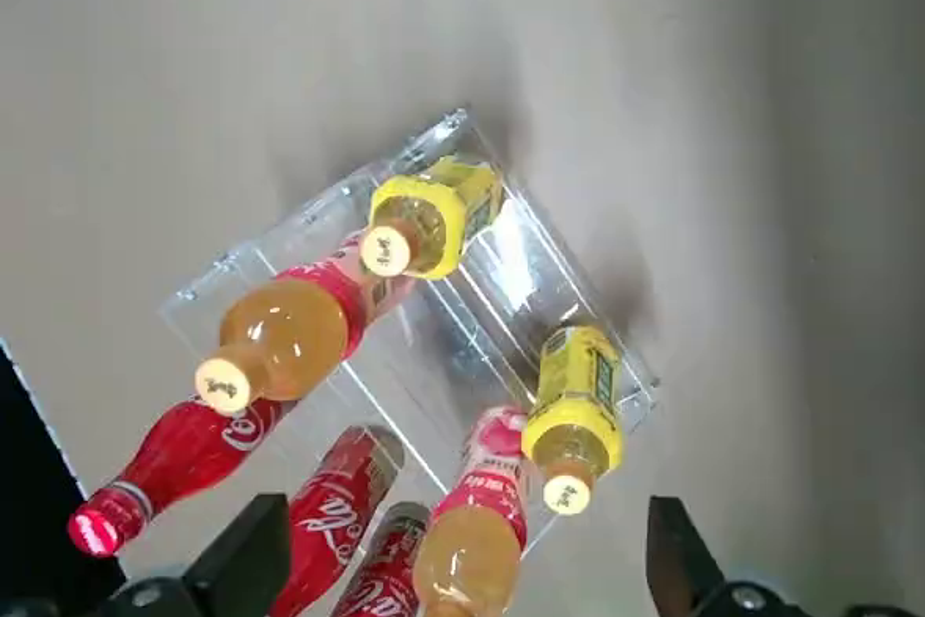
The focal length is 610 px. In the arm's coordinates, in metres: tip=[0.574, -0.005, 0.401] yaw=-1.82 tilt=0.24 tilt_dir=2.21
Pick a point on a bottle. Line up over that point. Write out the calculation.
Bottle: at (473, 543)
Where the gripper would land: (571, 226)
Error right in the image ≈ -0.042 m
Error up in the image ≈ -0.153 m
Image right, in the arm's axes = (cos(yaw), sin(yaw)) = (cos(-1.82), sin(-1.82)) = (-0.247, -0.969)
Image up, in the arm's axes = (-sin(yaw), cos(yaw)) = (0.969, -0.247)
Move = error right × image right + error up × image up = -0.042 × (-0.247, -0.969) + (-0.153) × (0.969, -0.247) = (-0.138, 0.078) m
New position = tip + move = (0.574, -0.005) + (-0.138, 0.078) = (0.436, 0.073) m
Length of the move = √((-0.138)² + 0.078²) = 0.159 m
Already lined up (within 0.02 m)? 0.159 ≥ 0.02, so no
